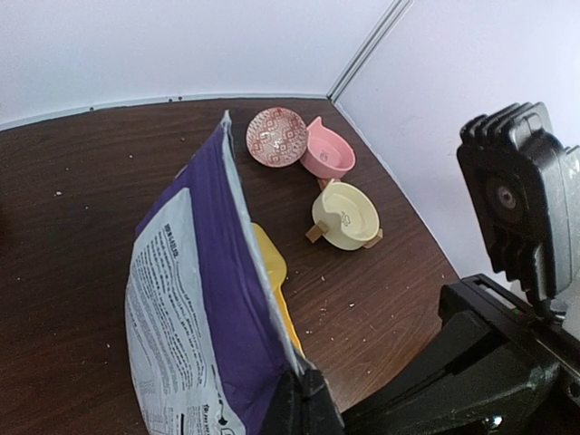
The red patterned bowl at (x=276, y=135) — how wide is it in reality? No need to be exact.
Maybe 12 centimetres.
Any idea how far the pink bowl at (x=319, y=162) is from the red patterned bowl at (x=276, y=135)? No need to be exact.
Estimated: 10 centimetres.
